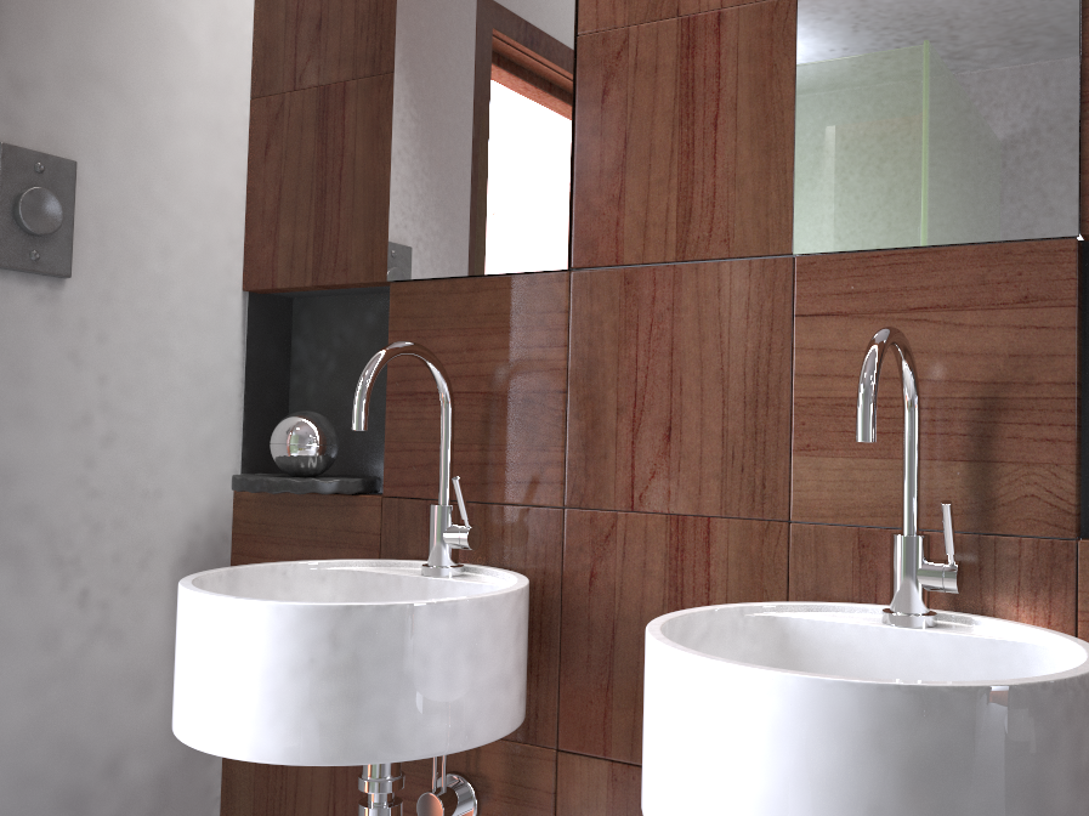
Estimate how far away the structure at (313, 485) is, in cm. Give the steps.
Opposite edges: (231, 482), (377, 486)
Physical size ≈ 22.5 cm
Size in the image = sqrt((377 - 231)^2 + (486 - 482)^2) = 146 px
Focal length ≈ 1080 px
Depth = focal length * physical size / size in the image = 1080 * 22.5 / 146 = 166.4 cm
